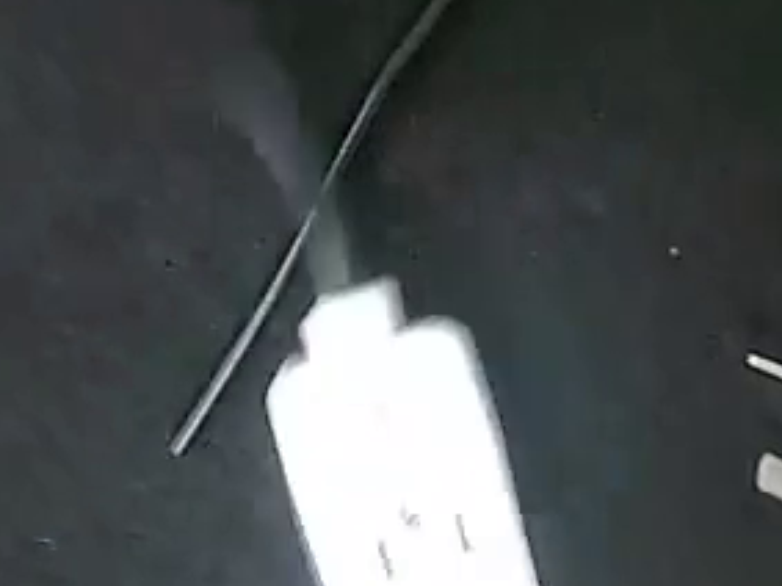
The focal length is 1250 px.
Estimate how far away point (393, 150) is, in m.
0.19
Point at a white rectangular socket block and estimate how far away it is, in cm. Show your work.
Position in the image: (382, 416)
Edge pixels: (295, 512), (502, 450)
Apparent span = √((502 − 295)² + (512 − 450)²) = 216 px
True span ≈ 3.3 cm
Depth = focal length × true span ÷ apparent span = 1250 × 3.3 ÷ 216 = 19.1 cm
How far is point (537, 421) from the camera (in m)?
0.20
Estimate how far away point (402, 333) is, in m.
0.19
